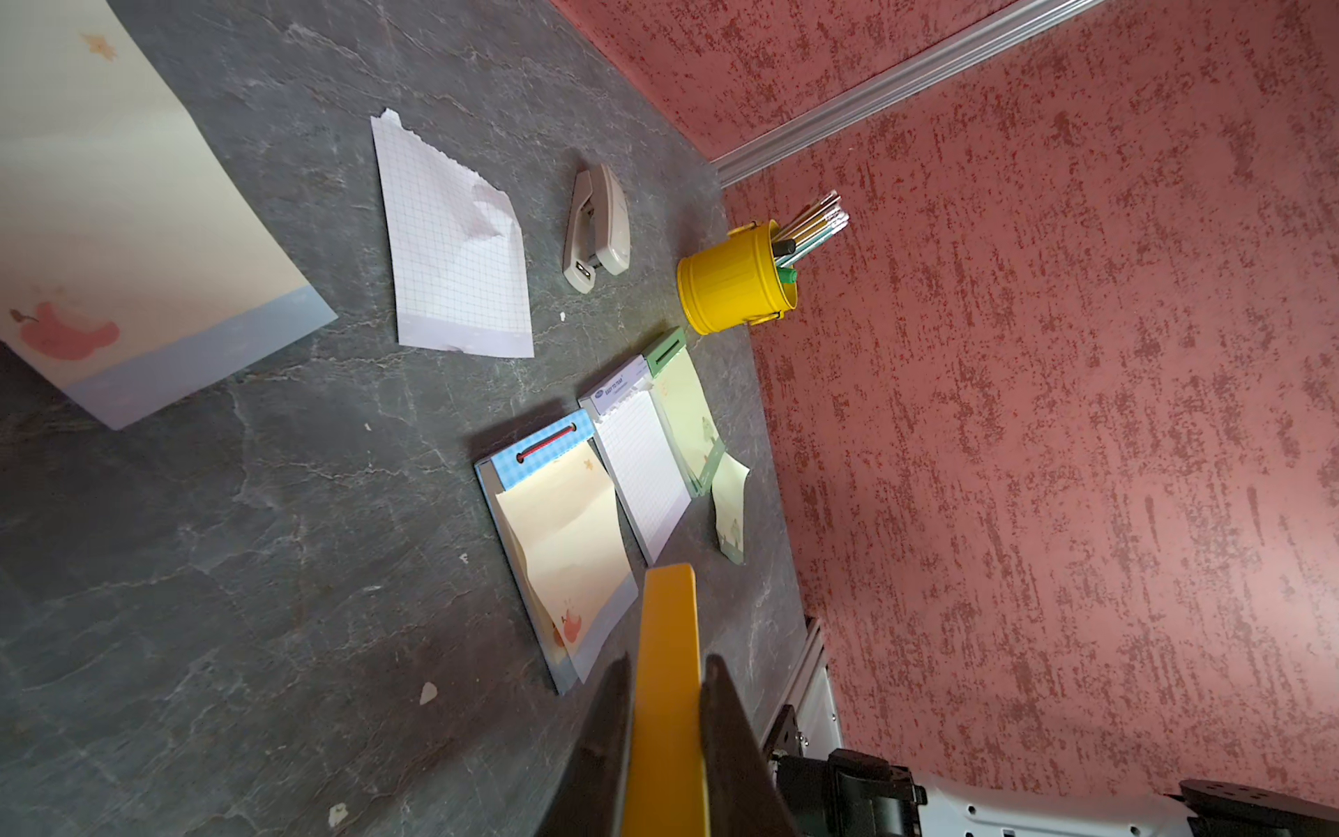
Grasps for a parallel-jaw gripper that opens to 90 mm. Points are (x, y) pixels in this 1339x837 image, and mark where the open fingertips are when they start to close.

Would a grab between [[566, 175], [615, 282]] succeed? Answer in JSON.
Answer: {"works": true}

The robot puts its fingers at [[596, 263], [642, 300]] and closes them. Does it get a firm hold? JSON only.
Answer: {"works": false, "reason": "finger_hits_object"}

